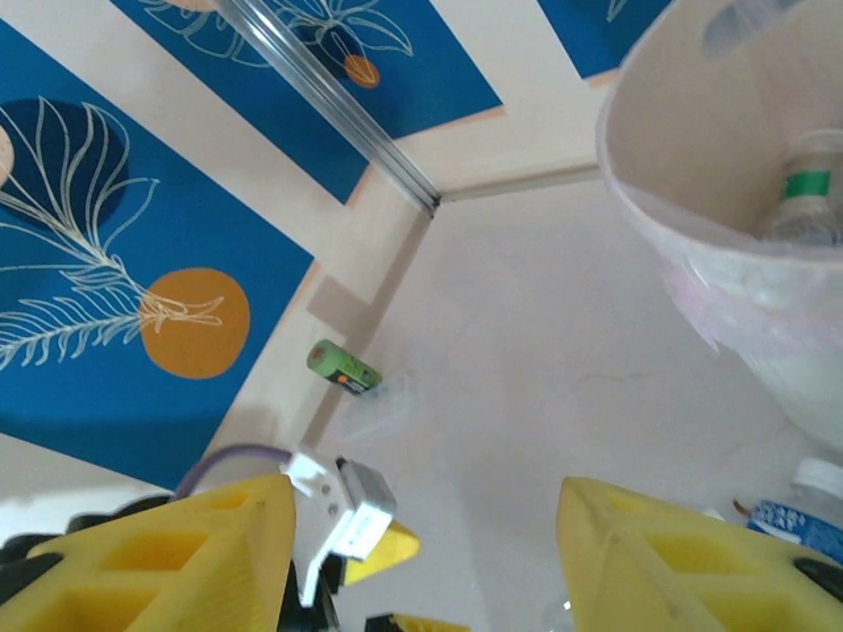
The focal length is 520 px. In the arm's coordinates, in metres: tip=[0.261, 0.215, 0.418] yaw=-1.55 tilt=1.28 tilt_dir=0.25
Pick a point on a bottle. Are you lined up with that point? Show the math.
Bottle: at (804, 198)
Spot straight below the gripper: below the image
Offset right in the image: about 0.133 m
Offset up in the image: about 0.254 m
Image right, in the arm's axes = (cos(yaw), sin(yaw)) = (cos(-1.55), sin(-1.55)) = (0.021, -1.000)
Image up, in the arm's axes = (-sin(yaw), cos(yaw)) = (1.000, 0.021)
Move = offset right * image right + offset up * image up = 0.133 * (0.021, -1.000) + 0.254 * (1.000, 0.021) = (0.257, -0.128) m
New position = tip + move = (0.261, 0.215) + (0.257, -0.128) = (0.518, 0.087) m
Distance to move = sqrt(0.257^2 + (-0.128)^2) = 0.287 m
Lined up (within 0.02 m)? 0.287 >= 0.02, so no
